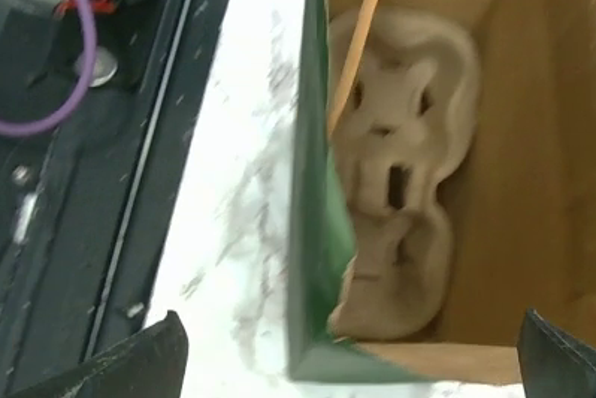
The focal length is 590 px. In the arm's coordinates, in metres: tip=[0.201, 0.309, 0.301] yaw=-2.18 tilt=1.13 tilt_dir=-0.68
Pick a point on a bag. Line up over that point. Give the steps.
Bag: at (544, 205)
Going straight down, the gripper lands at: (303, 384)
Error right in the picture ≈ 0.100 m
Error up in the picture ≈ 0.071 m
Picture right, in the arm's axes = (cos(yaw), sin(yaw)) = (cos(-2.18), sin(-2.18)) = (-0.572, -0.820)
Picture up, in the arm's axes = (-sin(yaw), cos(yaw)) = (0.820, -0.572)
Move = error right * picture right + error up * picture up = 0.100 * (-0.572, -0.820) + 0.071 * (0.820, -0.572) = (0.001, -0.123) m
Target = tip + move = (0.201, 0.309) + (0.001, -0.123) = (0.202, 0.186) m
Distance to move = sqrt(0.001^2 + (-0.123)^2) = 0.123 m
Already lined up (within 0.02 m)? 0.123 >= 0.02, so no
